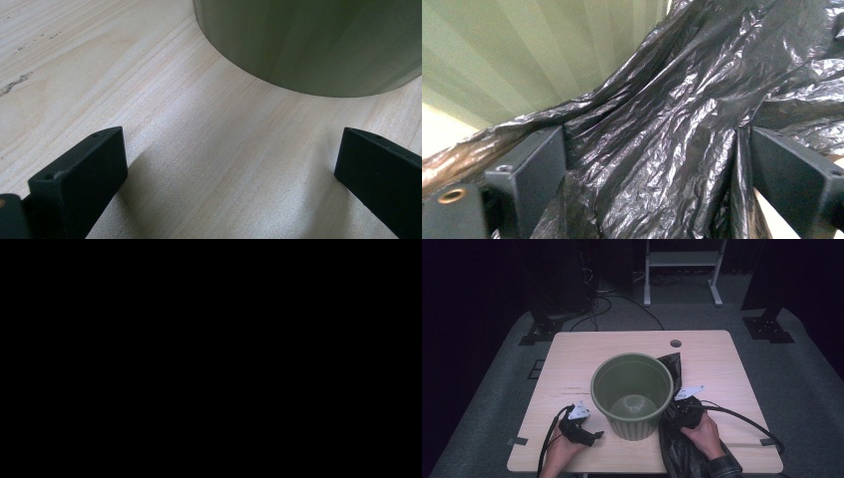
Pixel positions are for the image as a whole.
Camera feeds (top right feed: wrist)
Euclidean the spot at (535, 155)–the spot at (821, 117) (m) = 0.120
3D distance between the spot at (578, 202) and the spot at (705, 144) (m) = 0.059
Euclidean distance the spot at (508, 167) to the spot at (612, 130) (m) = 0.045
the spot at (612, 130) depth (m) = 0.096
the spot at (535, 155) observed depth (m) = 0.068
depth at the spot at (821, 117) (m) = 0.096
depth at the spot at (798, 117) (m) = 0.097
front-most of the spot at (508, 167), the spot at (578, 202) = spot at (508, 167)
